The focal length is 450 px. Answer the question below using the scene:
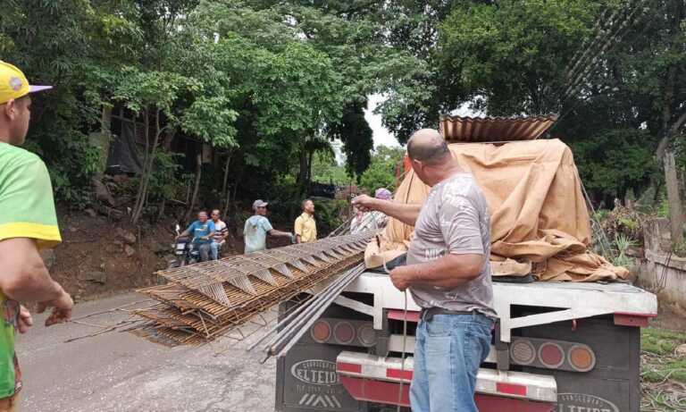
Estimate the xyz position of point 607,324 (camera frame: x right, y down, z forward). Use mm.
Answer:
(1499, 672, 2574)

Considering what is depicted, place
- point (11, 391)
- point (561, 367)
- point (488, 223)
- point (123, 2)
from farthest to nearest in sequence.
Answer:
1. point (123, 2)
2. point (561, 367)
3. point (488, 223)
4. point (11, 391)

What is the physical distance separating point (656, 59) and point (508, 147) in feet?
56.6

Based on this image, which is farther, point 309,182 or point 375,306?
point 309,182

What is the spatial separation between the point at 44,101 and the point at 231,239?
720 cm

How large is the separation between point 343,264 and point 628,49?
1932cm

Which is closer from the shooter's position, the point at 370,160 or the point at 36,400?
the point at 36,400

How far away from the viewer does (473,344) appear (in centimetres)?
209

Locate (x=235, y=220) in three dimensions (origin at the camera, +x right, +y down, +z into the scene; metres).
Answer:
(-3.64, 0.48, 15.39)

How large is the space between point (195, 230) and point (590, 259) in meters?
7.29

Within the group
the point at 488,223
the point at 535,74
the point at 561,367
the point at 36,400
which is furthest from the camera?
the point at 535,74

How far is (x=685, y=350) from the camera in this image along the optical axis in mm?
5086

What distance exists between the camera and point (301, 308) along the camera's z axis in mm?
2564

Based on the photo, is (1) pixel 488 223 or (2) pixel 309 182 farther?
(2) pixel 309 182

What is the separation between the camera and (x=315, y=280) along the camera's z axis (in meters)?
3.23

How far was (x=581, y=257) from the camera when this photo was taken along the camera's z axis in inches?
119

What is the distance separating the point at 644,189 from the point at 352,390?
1994 centimetres

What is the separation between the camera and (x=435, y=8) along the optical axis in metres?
18.3

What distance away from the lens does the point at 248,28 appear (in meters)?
13.7

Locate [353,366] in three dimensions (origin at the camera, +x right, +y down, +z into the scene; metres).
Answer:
(0.06, 0.97, 2.74)

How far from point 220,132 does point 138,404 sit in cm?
701

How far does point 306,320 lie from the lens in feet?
7.15

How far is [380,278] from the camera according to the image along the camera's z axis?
9.27 ft
